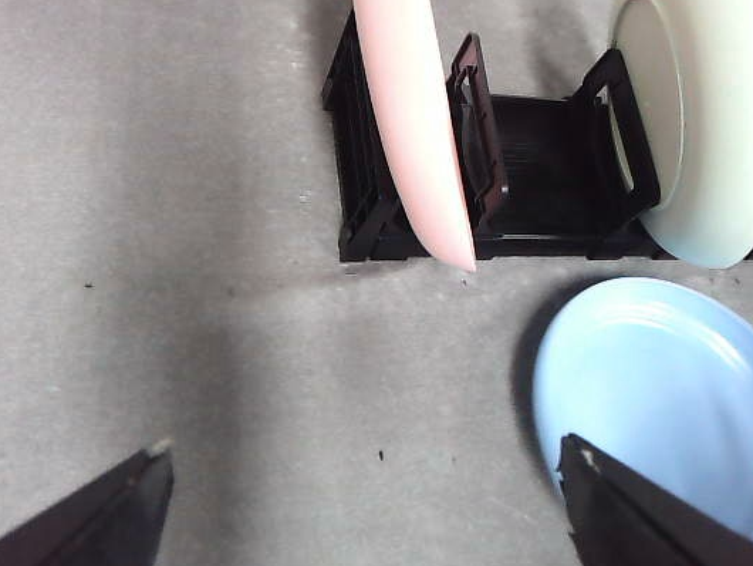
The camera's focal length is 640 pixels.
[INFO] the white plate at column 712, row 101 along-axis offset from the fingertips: 20 cm.
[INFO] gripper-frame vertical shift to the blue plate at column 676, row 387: Down: 13 cm.
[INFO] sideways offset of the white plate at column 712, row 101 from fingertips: Right: 15 cm.
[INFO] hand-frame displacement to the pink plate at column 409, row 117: Right: 2 cm, up: 5 cm, forward: 16 cm.
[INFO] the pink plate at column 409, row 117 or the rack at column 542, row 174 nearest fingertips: The pink plate.
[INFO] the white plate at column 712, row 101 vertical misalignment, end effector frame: Up: 5 cm.
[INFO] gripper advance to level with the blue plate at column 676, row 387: 27 cm.
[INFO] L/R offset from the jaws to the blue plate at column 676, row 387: Right: 20 cm.
